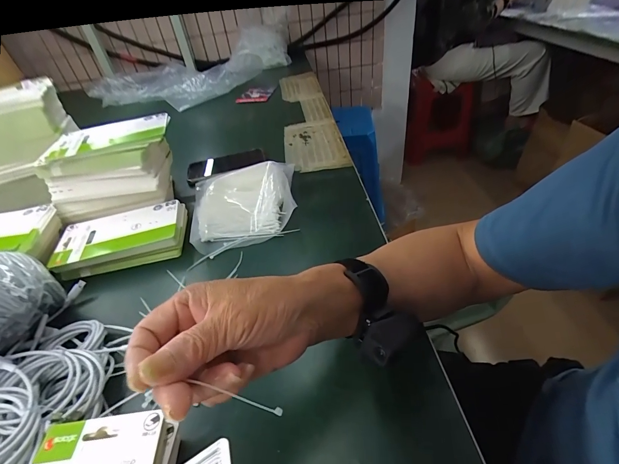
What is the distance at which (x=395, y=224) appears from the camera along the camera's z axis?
1453mm

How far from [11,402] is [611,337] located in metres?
1.074

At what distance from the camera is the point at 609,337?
75.2cm

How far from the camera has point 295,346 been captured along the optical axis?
0.833ft

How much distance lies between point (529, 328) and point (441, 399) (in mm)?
674

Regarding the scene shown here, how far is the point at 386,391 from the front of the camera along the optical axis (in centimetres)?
31.9

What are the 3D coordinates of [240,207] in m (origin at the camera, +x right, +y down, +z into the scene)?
(-0.111, -0.040, 0.520)

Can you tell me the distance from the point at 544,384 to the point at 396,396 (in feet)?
0.793

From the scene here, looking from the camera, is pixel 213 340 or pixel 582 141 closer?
pixel 213 340

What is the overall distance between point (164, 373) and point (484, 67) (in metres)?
1.577

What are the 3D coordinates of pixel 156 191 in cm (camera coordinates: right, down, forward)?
(-25.1, -6.6, 53.0)

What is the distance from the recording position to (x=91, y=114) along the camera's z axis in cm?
109.2

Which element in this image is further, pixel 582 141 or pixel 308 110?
pixel 582 141

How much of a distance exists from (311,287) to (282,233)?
0.244 metres

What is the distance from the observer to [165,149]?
0.566 meters

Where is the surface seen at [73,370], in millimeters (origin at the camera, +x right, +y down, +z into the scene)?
(-243, 143, 334)

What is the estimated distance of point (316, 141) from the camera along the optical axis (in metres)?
0.713

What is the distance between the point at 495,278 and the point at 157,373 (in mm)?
325

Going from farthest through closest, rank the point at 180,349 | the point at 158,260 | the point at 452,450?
the point at 158,260, the point at 452,450, the point at 180,349

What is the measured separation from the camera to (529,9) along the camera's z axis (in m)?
1.272

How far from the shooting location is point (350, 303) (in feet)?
0.926

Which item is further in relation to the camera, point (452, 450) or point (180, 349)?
point (452, 450)

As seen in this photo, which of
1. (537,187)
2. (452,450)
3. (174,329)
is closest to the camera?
(174,329)
